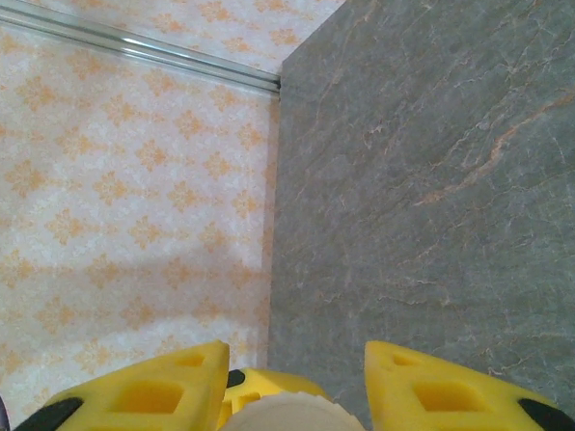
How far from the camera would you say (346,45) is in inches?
21.07

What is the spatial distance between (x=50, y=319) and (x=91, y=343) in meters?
0.07

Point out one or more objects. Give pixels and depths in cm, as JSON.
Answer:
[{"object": "cap", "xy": [289, 421], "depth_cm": 8.3}]

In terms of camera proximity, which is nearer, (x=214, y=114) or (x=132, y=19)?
(x=132, y=19)

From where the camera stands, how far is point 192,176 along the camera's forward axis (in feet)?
2.40

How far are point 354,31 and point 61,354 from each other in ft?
2.20

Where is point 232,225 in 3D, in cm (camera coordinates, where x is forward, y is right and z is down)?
(76.1, -10.9, 1.9)

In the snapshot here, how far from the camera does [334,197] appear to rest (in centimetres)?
53.2

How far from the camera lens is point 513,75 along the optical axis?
0.30m

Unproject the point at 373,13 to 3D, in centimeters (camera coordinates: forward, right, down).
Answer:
(48.4, 11.2, -26.4)

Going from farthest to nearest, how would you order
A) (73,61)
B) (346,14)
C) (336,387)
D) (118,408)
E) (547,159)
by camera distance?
(73,61) > (346,14) > (336,387) > (547,159) > (118,408)

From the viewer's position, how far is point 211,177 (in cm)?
74.9

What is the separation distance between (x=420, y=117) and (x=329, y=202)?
18.8 centimetres

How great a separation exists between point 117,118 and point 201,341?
438 millimetres

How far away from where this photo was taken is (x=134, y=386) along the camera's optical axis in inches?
2.77

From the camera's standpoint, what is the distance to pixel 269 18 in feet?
2.00

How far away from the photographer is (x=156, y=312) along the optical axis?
68.4 cm

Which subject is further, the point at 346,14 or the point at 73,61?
the point at 73,61
